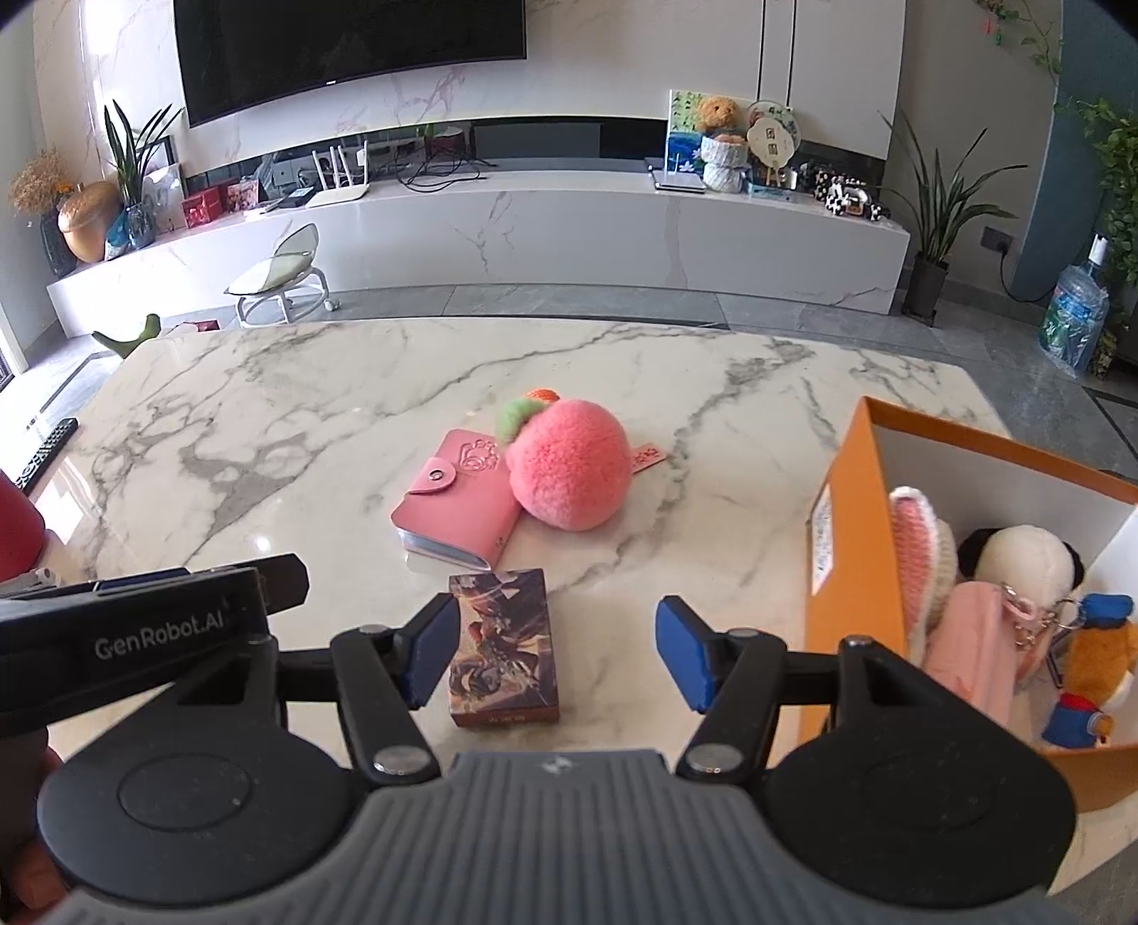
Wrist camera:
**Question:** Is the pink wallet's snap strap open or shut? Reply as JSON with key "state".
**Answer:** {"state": "shut"}

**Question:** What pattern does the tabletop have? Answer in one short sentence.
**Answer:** The tabletop has grey marble-like veins on a white background.

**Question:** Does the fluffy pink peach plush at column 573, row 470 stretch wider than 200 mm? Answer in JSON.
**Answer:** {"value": false}

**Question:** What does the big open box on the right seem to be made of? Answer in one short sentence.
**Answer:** It seems to be made of cardboard.

